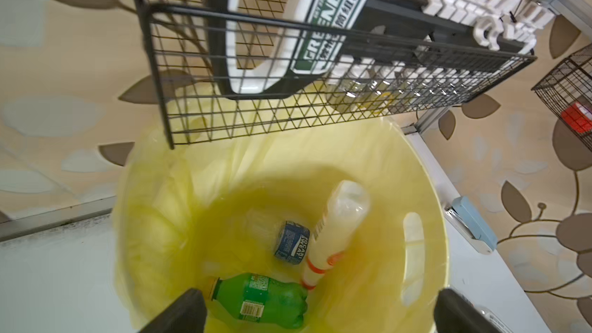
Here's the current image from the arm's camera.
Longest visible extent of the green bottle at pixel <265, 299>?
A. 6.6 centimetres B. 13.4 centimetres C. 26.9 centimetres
B. 13.4 centimetres
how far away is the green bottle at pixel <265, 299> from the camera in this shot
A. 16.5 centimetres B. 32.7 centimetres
B. 32.7 centimetres
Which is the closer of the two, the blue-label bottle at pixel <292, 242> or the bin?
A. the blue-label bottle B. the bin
B. the bin
